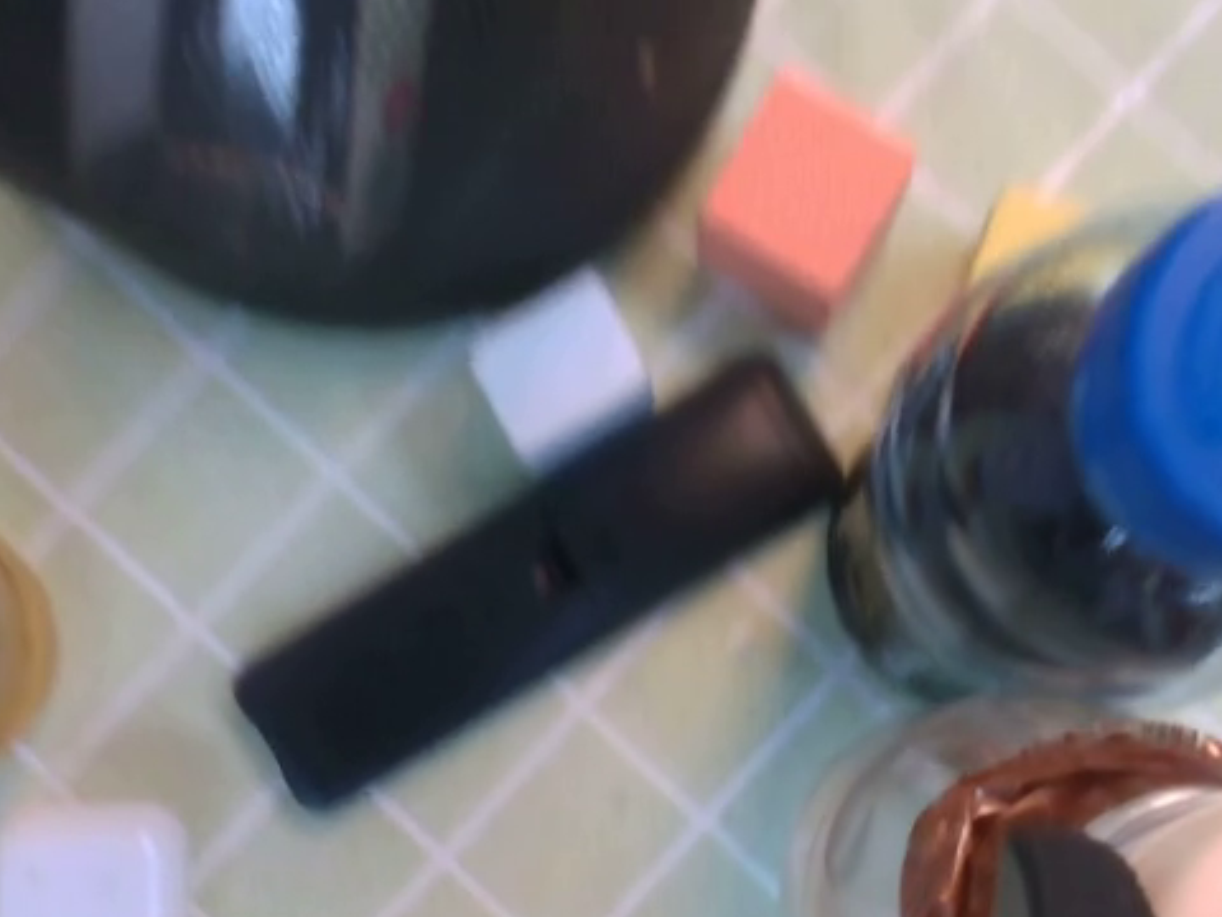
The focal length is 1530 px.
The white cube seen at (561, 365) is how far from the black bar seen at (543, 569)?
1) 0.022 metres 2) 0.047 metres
2)
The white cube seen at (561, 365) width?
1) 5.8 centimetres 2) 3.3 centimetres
2)
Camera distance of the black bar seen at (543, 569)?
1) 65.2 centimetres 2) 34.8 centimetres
2)
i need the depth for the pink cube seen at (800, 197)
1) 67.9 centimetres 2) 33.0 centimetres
2)
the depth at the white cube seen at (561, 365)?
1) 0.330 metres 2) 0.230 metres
1)
